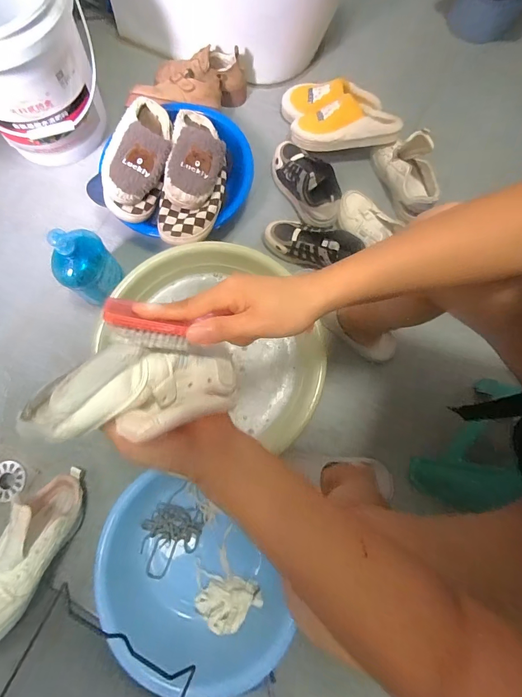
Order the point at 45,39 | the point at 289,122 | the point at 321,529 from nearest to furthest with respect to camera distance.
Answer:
the point at 321,529, the point at 45,39, the point at 289,122

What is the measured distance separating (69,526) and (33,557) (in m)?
0.07

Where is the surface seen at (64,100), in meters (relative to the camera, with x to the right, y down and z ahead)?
(-0.411, -0.519, 0.621)

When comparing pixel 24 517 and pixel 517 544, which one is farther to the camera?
pixel 24 517

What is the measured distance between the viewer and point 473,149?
107.1 centimetres

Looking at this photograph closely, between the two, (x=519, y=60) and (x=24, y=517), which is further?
(x=519, y=60)

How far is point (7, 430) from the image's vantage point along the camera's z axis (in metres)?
0.72

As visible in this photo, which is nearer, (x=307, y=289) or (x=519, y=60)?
(x=307, y=289)

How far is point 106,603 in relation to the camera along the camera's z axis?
623mm

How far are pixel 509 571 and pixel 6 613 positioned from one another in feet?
1.99

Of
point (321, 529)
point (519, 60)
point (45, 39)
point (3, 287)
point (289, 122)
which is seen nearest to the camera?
point (321, 529)

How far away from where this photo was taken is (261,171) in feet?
2.60

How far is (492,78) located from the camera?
0.97 m

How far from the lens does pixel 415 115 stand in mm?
1050

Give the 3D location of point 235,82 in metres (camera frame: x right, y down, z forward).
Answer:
(-0.064, -0.661, 0.776)

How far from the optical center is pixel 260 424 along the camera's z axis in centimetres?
67.9

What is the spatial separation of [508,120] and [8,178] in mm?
1409

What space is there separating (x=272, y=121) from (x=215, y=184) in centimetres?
33.2

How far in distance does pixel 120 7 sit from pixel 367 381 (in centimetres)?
110.9

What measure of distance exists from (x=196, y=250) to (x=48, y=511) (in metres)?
0.53

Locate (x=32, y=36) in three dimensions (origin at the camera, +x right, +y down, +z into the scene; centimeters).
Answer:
(-39.0, -53.2, 48.4)

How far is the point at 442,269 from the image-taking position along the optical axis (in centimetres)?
30.2

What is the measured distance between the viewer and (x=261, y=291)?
295 millimetres
